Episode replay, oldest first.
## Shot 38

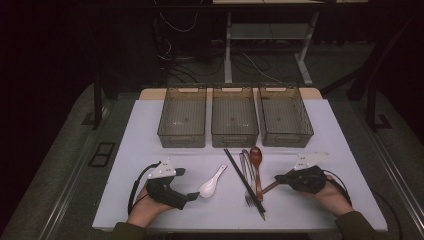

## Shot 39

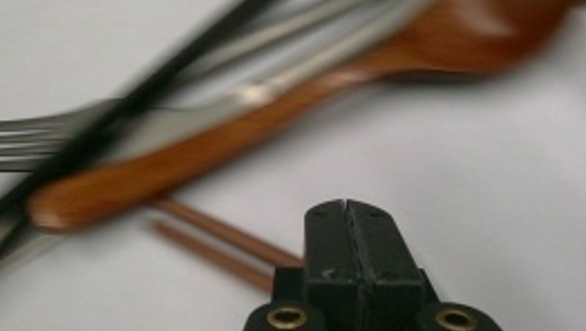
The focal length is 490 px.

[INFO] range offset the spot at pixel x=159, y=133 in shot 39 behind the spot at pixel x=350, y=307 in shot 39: 8.1 cm
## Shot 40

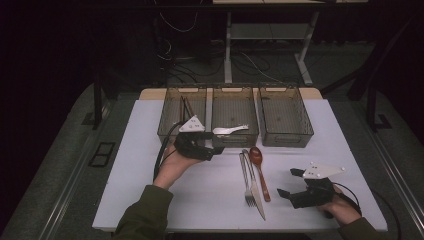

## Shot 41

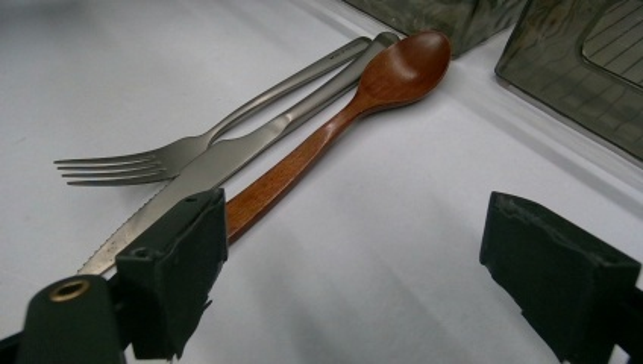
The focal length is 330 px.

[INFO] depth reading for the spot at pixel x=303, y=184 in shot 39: 14.3 cm
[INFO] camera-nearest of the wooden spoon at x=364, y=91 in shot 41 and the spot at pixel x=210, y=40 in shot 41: The wooden spoon at x=364, y=91 in shot 41
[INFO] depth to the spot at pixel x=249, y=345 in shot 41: 11.5 cm
